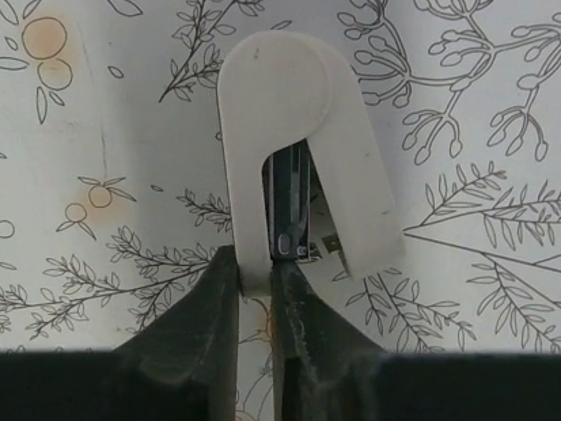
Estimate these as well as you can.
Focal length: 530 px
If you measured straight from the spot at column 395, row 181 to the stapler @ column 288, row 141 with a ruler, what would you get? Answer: Around 44mm, point to point.
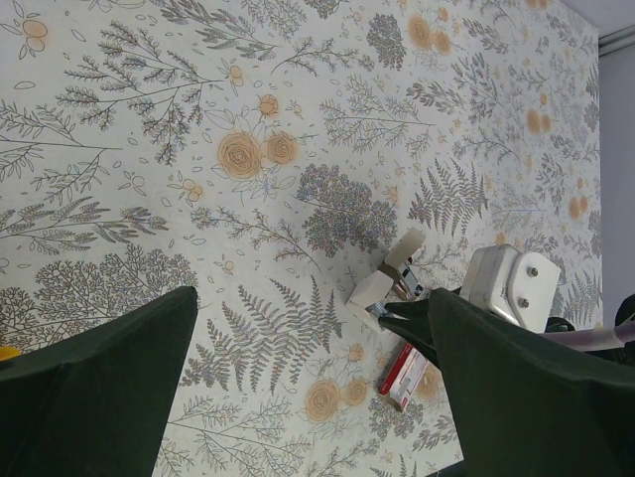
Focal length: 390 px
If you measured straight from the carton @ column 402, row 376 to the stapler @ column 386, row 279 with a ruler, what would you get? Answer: Around 138mm, point to point.
